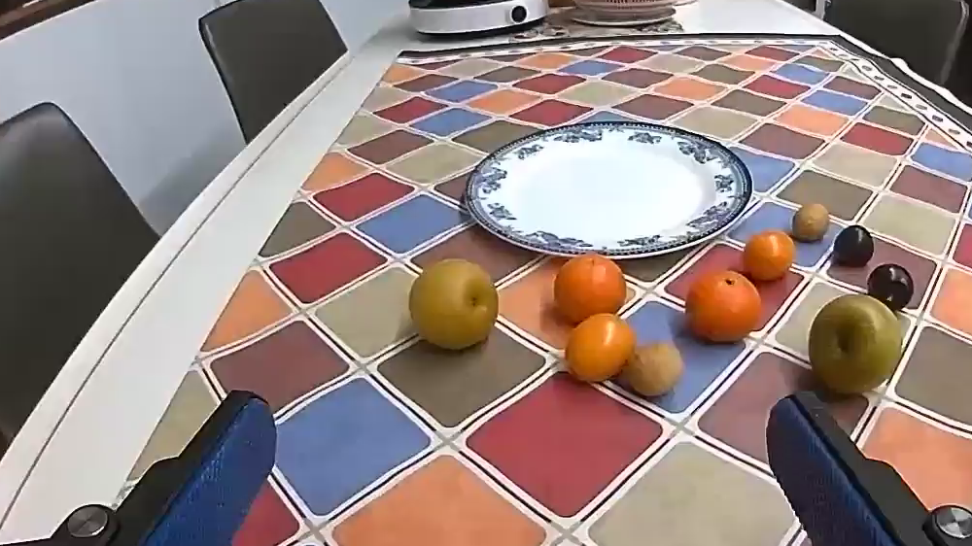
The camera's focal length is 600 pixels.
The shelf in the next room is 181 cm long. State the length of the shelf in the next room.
The shelf in the next room is 181 cm long.
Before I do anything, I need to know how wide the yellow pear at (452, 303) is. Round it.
0.05 meters
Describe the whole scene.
A table covered with a colourful diamond-patterned cloth holds a patterned plate and a scattering of round fruit and fruit-like items in orange, yellow-green, tan and dark colours. Dark chairs stand beside the table, and a white appliance sits at its far end. Two blue gripper fingers reach in from the bottom of the view.
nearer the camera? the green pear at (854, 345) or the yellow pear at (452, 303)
The green pear
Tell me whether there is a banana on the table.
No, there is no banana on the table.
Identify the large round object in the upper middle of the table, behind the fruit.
It is a white plate with a blue floral rim.
